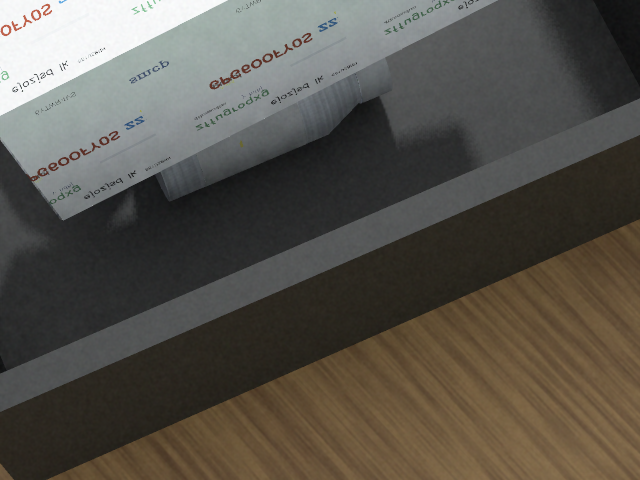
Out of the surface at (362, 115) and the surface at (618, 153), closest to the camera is the surface at (618, 153).
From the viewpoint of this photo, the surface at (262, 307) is 631mm away.
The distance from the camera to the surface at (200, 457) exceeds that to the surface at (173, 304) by 106mm.
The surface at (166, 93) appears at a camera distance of 645mm.
